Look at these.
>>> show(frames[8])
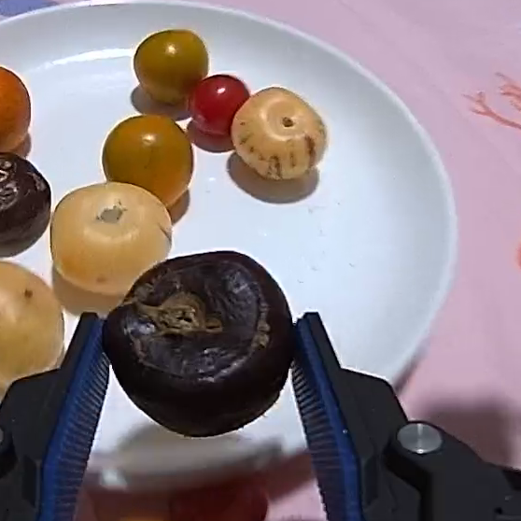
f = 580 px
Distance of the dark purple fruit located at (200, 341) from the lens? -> 110 millimeters
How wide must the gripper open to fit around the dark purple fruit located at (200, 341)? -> 38 millimeters
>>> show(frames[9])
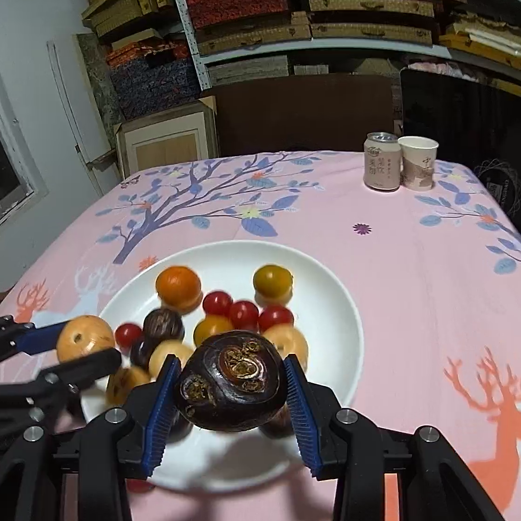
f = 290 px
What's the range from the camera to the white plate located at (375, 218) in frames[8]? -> 240 millimeters
